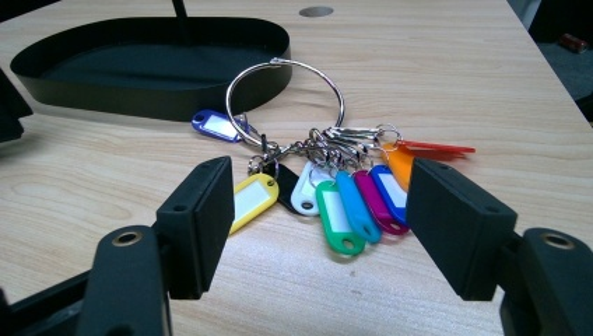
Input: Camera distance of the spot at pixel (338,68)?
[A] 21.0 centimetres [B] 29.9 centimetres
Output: B
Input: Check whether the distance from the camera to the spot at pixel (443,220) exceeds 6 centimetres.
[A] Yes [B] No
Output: A
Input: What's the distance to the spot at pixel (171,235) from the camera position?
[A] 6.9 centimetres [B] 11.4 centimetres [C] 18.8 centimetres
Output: A
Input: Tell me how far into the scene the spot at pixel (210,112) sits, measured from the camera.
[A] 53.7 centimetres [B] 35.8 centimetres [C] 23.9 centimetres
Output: C
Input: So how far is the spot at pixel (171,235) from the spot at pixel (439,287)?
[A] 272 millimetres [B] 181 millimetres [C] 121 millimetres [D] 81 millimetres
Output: C
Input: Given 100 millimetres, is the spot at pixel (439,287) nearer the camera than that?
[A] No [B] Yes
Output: A
